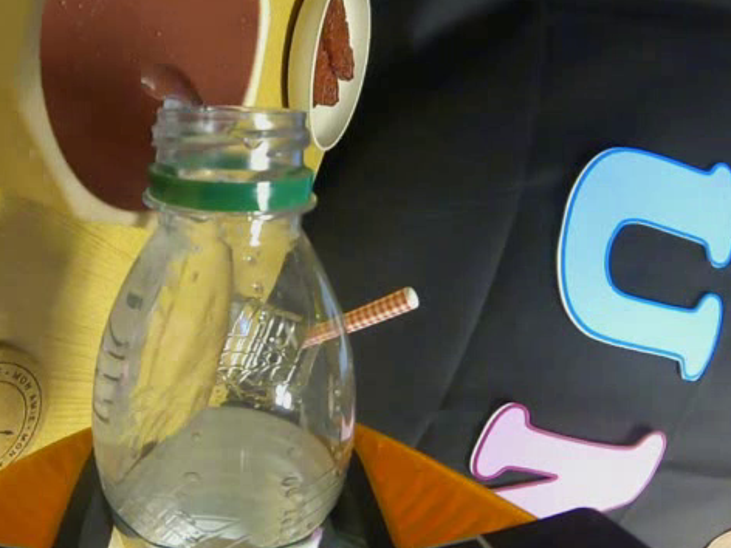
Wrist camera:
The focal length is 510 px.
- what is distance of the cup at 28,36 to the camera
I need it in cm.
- 4.4 centimeters or so.
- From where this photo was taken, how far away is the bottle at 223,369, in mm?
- Around 92 millimeters.
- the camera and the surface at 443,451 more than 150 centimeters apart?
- no
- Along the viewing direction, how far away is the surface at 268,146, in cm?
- Its depth is about 8.6 centimeters.
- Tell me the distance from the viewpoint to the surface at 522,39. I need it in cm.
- About 70.1 centimeters from the camera.
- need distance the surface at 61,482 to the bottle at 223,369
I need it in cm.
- That's roughly 5.7 centimeters.
